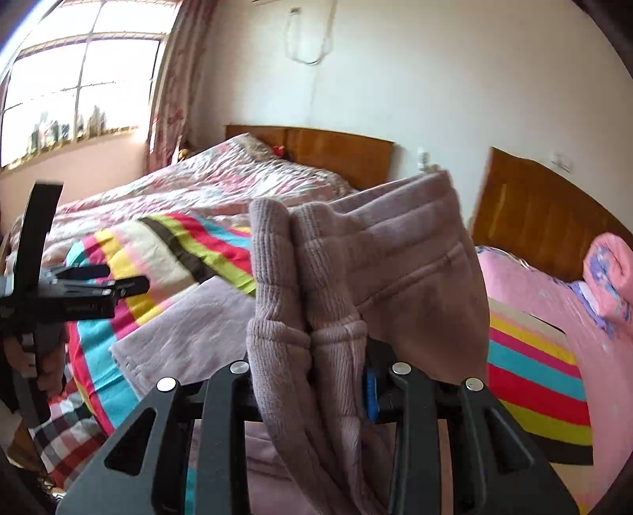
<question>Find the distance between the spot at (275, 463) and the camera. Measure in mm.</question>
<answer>164 mm</answer>
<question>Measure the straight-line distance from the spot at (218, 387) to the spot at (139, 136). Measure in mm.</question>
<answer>2449 mm</answer>
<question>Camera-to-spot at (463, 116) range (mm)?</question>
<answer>1103 mm</answer>
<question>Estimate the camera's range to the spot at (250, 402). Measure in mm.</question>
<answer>65 mm</answer>
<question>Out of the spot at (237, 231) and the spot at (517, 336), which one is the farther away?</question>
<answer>the spot at (237, 231)</answer>
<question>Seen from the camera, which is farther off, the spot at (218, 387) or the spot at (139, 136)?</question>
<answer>the spot at (139, 136)</answer>
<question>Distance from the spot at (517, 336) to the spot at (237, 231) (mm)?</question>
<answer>721 mm</answer>
